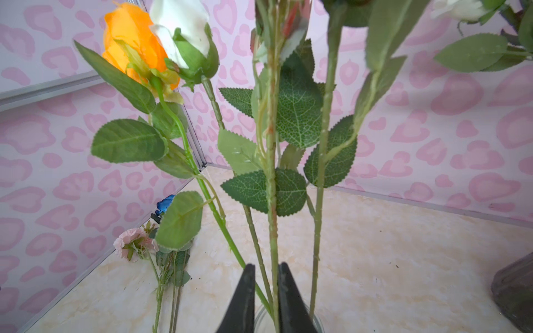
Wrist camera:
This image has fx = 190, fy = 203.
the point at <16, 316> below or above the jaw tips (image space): below
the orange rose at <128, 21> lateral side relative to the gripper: left
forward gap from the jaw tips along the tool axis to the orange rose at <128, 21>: 124 millimeters
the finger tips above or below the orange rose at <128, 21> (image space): below
